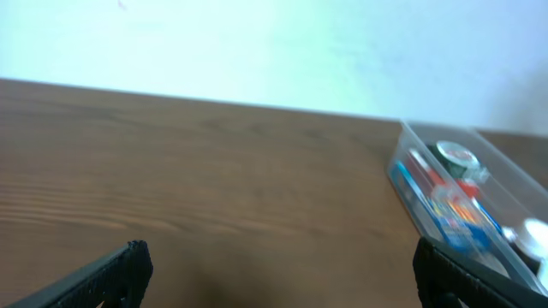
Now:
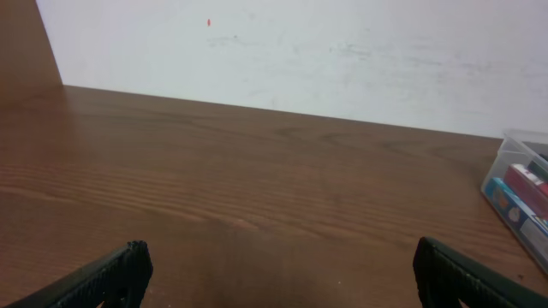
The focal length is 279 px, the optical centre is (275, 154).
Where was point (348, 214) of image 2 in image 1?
[269, 207]
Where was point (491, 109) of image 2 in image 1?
[400, 96]
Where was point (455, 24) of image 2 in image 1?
[368, 18]
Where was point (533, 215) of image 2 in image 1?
[421, 195]
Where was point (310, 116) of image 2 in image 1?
[238, 105]
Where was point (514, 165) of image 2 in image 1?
[411, 151]
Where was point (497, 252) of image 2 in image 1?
[393, 229]
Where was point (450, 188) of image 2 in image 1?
[363, 173]
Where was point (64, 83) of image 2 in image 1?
out of view
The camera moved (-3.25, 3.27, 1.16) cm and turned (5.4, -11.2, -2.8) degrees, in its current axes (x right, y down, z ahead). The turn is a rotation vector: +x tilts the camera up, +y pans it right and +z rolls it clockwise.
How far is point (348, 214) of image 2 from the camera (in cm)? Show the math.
Match in image 1: (269, 207)
Lens distortion: small
Corrected for the turn = (269, 207) rotated by (-5.4, 11.2, 2.8) degrees = (321, 237)
Shift in x = 321 − 348 = -27 px
Pixels from centre = 321 − 275 = 46 px
Depth = (focal length × move right − pixels from centre × move ahead) ÷ shift = (279 × (-3.25) − 46 × 1.16) ÷ (-27) = (-906.75 − 53.36) ÷ (-27) = -960.11 ÷ (-27) = 35.6 cm
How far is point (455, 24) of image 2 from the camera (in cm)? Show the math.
Match in image 1: (368, 18)
Lens distortion: small
Corrected for the turn = (368, 18) rotated by (-5.4, 11.2, 2.8) degrees = (435, 45)
Shift in y = 45 − 24 = 21 px
Pixels from centre = 45 − 154 = -109 px
Depth = (focal length × move down − pixels from centre × move ahead) ÷ shift = (279 × 3.27 − (-109) × 1.16) ÷ 21 = (912.33 − (-126.44)) ÷ 21 = 1038.77 ÷ 21 = 49.5 cm
